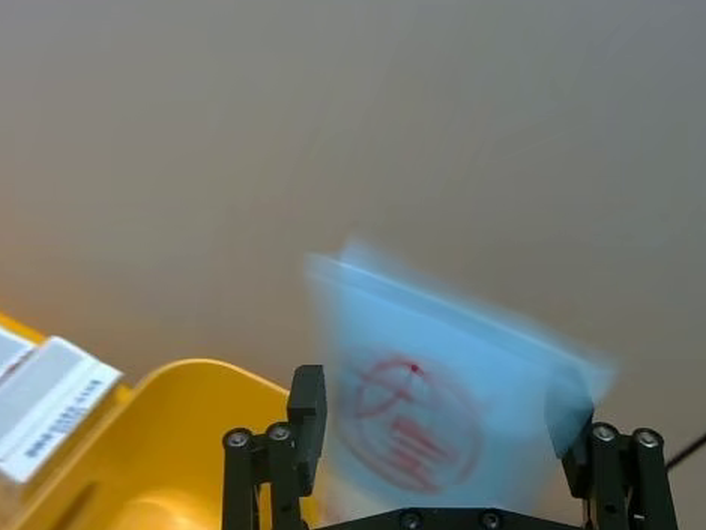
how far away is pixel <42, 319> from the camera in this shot 33.5 centimetres
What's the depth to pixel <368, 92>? 20.4 centimetres
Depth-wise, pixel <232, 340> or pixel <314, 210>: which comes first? Pixel <314, 210>
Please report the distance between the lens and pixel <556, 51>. 17.6 centimetres
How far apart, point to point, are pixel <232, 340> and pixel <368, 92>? 14.9 centimetres
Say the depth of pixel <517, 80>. 18.5 centimetres
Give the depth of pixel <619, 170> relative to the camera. 18.8 centimetres
